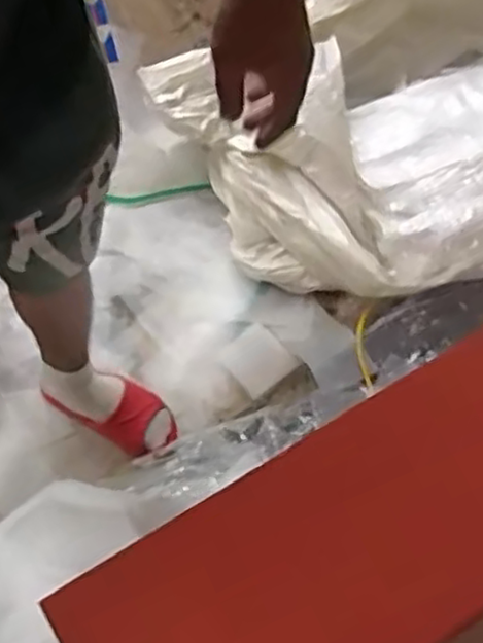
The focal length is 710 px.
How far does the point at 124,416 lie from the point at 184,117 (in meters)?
0.557

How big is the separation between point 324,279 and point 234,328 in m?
0.194

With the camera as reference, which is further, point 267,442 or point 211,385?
point 211,385

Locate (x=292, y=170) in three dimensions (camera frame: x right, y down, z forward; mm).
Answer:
(91, -275, 1362)

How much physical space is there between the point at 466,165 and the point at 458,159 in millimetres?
16

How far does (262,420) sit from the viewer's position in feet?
3.621

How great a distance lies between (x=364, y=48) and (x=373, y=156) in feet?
1.114

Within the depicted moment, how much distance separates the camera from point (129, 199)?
143.9cm

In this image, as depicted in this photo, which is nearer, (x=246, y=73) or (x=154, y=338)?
(x=246, y=73)

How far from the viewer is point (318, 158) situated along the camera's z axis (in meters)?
1.345

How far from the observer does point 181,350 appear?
136.3 centimetres

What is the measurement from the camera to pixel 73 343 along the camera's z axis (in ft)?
3.620

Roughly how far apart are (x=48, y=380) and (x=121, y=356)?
0.476ft

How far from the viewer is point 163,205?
4.759 feet

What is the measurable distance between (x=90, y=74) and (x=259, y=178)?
2.379 feet

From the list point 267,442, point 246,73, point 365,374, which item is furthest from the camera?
point 365,374

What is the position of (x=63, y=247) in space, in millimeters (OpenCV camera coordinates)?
(-205, -83, 813)

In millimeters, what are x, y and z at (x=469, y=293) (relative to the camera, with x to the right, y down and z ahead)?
(403, -44, 1318)

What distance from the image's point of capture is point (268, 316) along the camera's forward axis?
1357 millimetres

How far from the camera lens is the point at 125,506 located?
62.8cm

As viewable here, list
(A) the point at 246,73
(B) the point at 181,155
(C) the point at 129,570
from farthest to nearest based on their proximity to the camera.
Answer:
1. (B) the point at 181,155
2. (A) the point at 246,73
3. (C) the point at 129,570

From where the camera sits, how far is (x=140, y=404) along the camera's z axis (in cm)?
126.9

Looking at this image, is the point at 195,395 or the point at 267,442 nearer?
the point at 267,442
